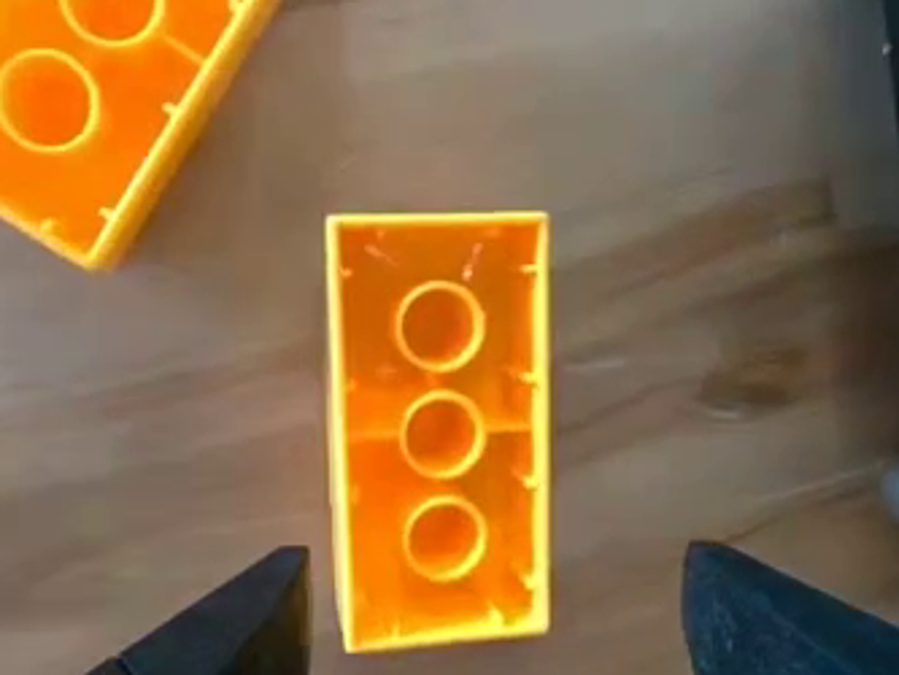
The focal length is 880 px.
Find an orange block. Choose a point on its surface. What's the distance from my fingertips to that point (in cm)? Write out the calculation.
Where the fingertips would meet: pixel (504, 579), depth ≈ 10.9 cm
Orange block: pixel (441, 390), depth ≈ 13.0 cm
Ahead = object depth - fingertip depth = 13.0 - 10.9 = 2.1 cm
Right of the fingertips ≈ -0.7 cm
Down from the fingertips ≈ -2.4 cm
Straight-line distance = sqrt(ahead^2 + right^2 + down^2) = sqrt(2.1^2 + (-0.7)^2 + (-2.4)^2) = 3.3 cm
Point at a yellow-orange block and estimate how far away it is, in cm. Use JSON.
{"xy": [49, 93], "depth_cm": 11.4}
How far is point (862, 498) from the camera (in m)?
0.175
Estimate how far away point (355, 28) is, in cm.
14.1
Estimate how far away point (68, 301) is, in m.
0.138
